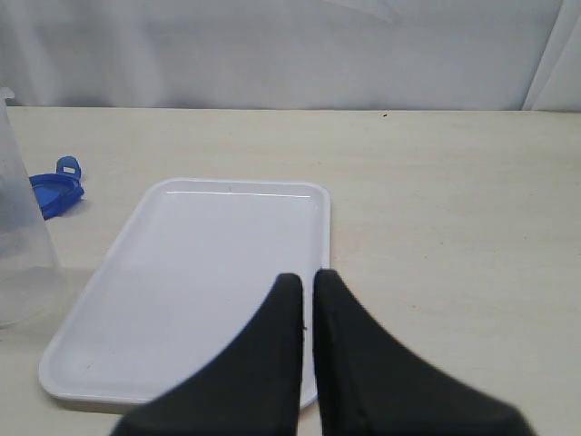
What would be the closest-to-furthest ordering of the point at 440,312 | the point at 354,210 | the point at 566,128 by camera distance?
the point at 440,312
the point at 354,210
the point at 566,128

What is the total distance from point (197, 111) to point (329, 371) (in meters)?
0.67

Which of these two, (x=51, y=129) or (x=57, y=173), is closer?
(x=57, y=173)

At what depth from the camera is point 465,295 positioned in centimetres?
37.7

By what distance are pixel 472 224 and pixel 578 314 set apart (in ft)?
0.41

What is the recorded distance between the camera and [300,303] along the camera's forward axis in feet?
0.33

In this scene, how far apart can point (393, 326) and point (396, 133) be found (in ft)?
1.14

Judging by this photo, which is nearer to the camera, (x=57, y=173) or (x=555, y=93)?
(x=57, y=173)

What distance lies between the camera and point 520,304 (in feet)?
1.21

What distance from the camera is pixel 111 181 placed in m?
0.54

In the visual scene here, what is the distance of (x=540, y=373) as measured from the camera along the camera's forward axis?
317 mm

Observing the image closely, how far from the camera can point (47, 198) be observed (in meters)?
0.49

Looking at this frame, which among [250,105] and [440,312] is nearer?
[440,312]

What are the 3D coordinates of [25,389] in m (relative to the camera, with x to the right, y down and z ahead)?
(-0.185, 0.133, 0.317)

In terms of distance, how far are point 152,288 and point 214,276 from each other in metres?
0.05

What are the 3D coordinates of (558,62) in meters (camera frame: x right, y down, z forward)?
(0.371, -0.190, 0.622)

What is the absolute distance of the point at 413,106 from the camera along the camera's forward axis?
690 millimetres

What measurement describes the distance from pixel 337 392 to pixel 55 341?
33.4cm

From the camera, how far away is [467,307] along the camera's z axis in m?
0.37

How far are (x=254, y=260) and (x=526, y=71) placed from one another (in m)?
0.49

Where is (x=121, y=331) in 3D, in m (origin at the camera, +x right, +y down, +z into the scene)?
(-0.131, 0.102, 0.351)

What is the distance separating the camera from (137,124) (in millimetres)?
674

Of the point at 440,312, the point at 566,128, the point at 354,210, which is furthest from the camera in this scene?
the point at 566,128
